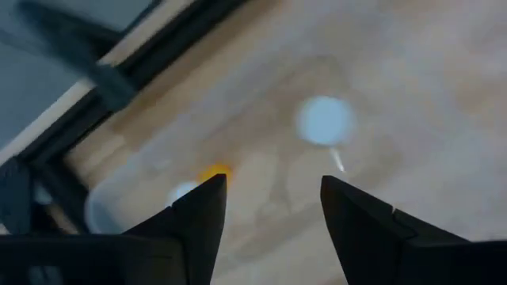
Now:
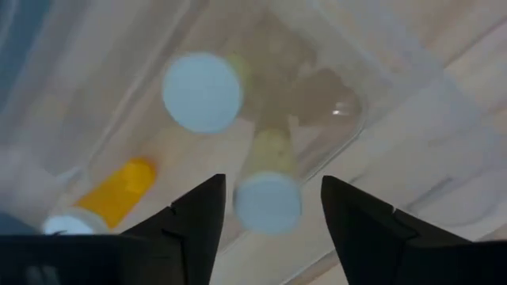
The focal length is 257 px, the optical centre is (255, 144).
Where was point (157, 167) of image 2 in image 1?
[233, 174]
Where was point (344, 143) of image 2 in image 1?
[384, 184]
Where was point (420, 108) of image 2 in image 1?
[444, 168]
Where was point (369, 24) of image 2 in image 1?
[416, 103]
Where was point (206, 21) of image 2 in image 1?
[306, 78]
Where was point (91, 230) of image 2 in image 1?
hidden
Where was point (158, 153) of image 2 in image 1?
[238, 163]
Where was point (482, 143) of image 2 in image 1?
[487, 204]
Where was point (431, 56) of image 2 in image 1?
[455, 133]
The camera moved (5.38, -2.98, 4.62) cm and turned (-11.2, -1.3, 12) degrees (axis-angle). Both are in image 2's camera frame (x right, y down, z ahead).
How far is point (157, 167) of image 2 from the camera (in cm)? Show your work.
Match in image 1: (233, 174)
Lens distortion: small
With the camera's turn undone = (233, 174) rotated by (11.2, 1.3, -12) degrees = (240, 127)
Disparity in x = 240 - 157 = 83 px
Pixels from centre = 240 - 255 = -15 px
Depth = (focal length * move right - pixels from centre * move ahead) / disparity = (257 * 5.38 - (-15) * 4.62) / 83 = (1382.66 - (-69.3)) / 83 = 1451.96 / 83 = 17.5 cm
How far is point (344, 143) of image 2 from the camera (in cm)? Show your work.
Match in image 1: (384, 184)
Lens distortion: small
With the camera's turn undone = (384, 184) rotated by (11.2, 1.3, -12) degrees = (392, 105)
Disparity in x = 392 - 344 = 48 px
Pixels from centre = 392 - 255 = 137 px
Depth = (focal length * move right - pixels from centre * move ahead) / disparity = (257 * 5.38 - 137 * 4.62) / 48 = (1382.66 - 632.94) / 48 = 749.72 / 48 = 15.6 cm
